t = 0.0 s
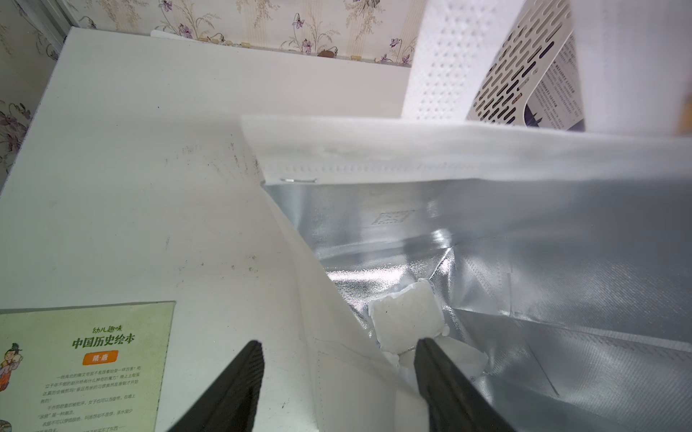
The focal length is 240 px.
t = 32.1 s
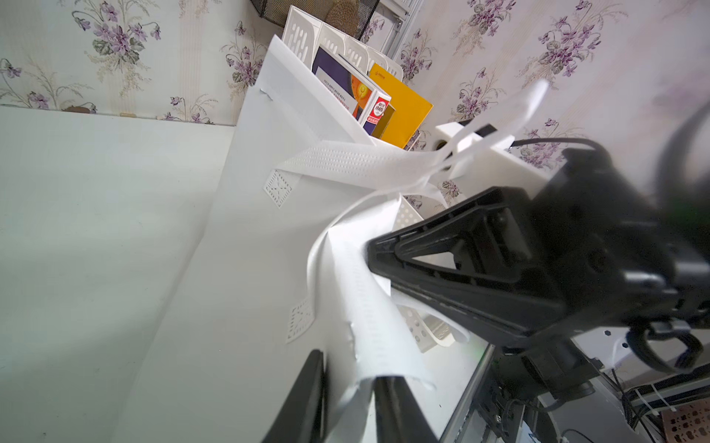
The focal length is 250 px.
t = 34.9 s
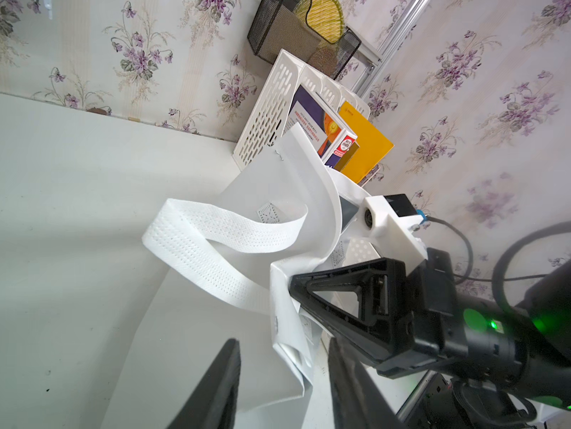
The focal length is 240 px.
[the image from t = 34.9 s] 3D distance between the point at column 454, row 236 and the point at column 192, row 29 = 85.2 cm
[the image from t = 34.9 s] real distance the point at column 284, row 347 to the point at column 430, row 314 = 9.0 cm
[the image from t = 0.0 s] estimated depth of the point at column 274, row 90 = 45.6 cm
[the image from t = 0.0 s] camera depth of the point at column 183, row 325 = 28.1 cm
